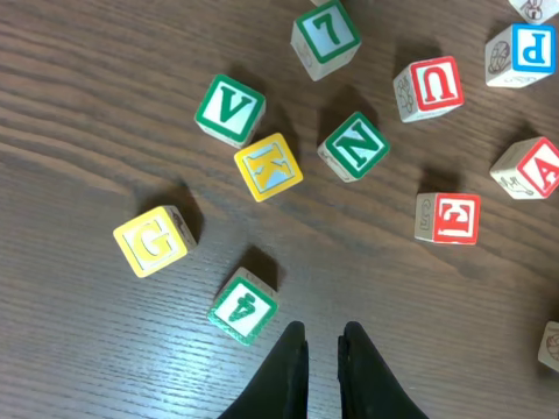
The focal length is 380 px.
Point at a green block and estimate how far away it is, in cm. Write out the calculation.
Position in the image: (231, 111)
Endpoints: (203, 98), (256, 124)
Size in pixels = sqrt((256 - 203)^2 + (124 - 98)^2) = 59 px
Physical size: about 3.2 cm
Depth = focal length * physical size / size in pixels = 380 * 3.2 / 59 = 20.6 cm
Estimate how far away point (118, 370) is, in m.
0.231
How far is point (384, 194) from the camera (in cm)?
25.4
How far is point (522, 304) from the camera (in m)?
0.269
